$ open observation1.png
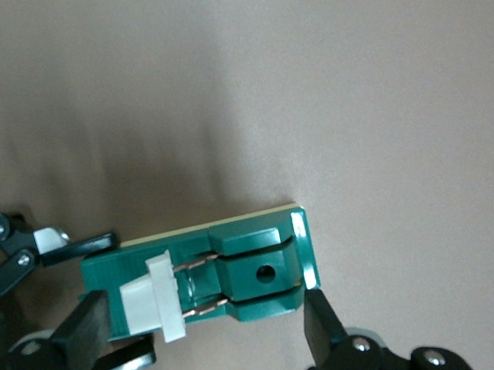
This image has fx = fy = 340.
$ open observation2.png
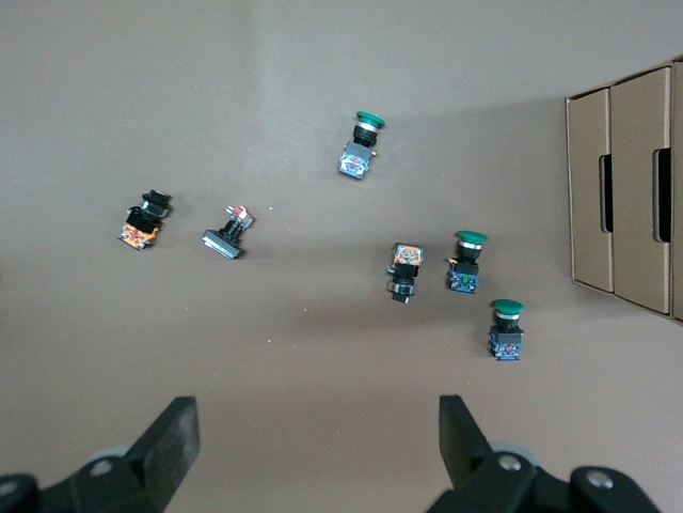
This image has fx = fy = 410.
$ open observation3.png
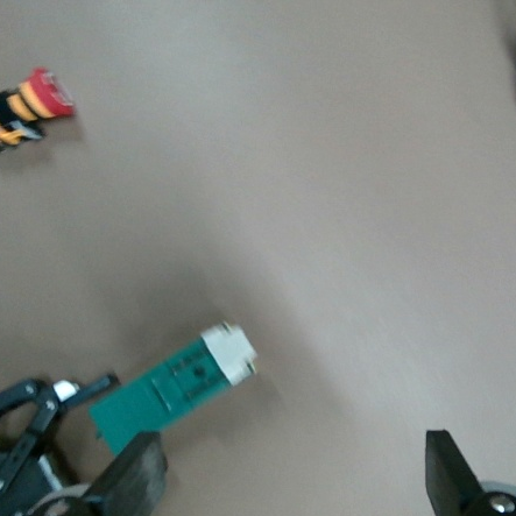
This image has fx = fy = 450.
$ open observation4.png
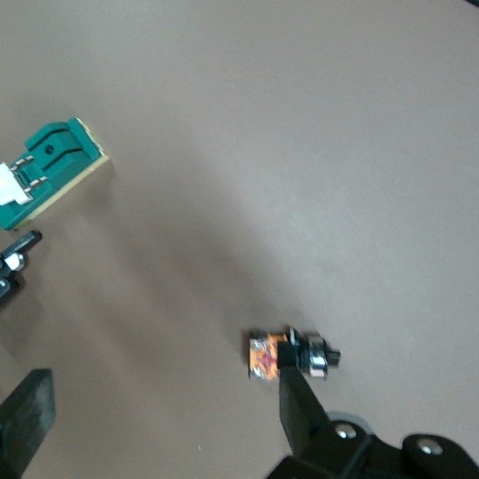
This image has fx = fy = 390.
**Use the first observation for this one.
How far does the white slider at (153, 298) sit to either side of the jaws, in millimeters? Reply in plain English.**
The lateral offset of the white slider at (153, 298) from the gripper fingertips is 22 mm to the left.

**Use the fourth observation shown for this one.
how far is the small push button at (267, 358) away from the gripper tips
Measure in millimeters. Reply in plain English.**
The separation between the fingertips and the small push button at (267, 358) measures 191 mm.

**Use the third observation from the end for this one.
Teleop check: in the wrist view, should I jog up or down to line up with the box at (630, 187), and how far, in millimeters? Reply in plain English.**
In the tool frame, the up-or-down offset from the tool line to the box at (630, 187) is 102 mm up.

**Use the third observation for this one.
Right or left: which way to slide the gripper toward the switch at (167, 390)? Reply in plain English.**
Relative to the gripper, the switch at (167, 390) is on the left.

